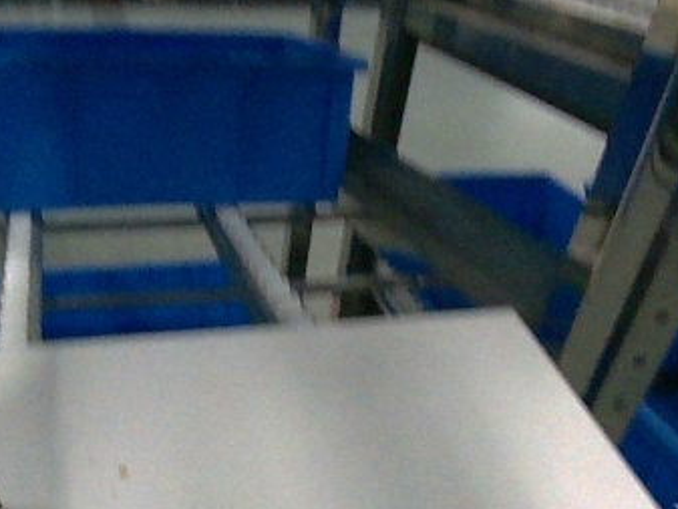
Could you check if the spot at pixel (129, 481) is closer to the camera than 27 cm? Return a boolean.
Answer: False
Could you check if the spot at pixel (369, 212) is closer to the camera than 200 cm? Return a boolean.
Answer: True
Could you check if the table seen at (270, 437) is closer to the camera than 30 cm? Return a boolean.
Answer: False
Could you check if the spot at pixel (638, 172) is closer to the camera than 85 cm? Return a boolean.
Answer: True
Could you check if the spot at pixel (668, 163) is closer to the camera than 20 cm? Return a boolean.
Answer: False
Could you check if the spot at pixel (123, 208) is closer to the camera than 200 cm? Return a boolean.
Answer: True
